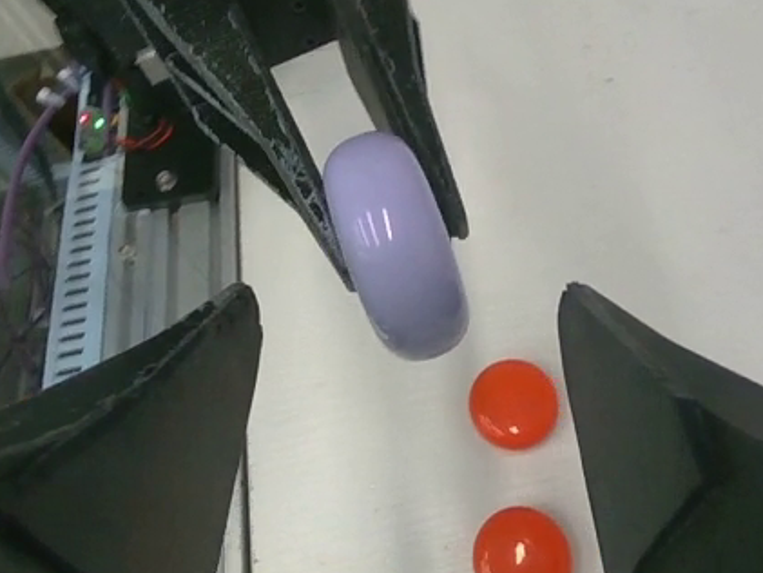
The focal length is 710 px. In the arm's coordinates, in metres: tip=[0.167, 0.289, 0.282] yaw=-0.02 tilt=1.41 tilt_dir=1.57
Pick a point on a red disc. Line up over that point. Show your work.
Red disc: at (521, 557)
Spot straight below the gripper: (410, 297)
Gap right in the picture ≈ 0.022 m
Gap up in the picture ≈ -0.032 m
Picture right, in the arm's axes = (cos(yaw), sin(yaw)) = (cos(-0.02), sin(-0.02)) = (1.000, -0.020)
Picture up, in the arm's axes = (-sin(yaw), cos(yaw)) = (0.020, 1.000)
Move = gap right × picture right + gap up × picture up = 0.022 × (1.000, -0.020) + (-0.032) × (0.020, 1.000) = (0.021, -0.032) m
Goal = tip + move = (0.167, 0.289) + (0.021, -0.032) = (0.188, 0.257) m
Distance to move = √(0.021² + (-0.032)²) = 0.038 m
Lined up before the move (within 0.02 m)? 0.038 ≥ 0.02, so no
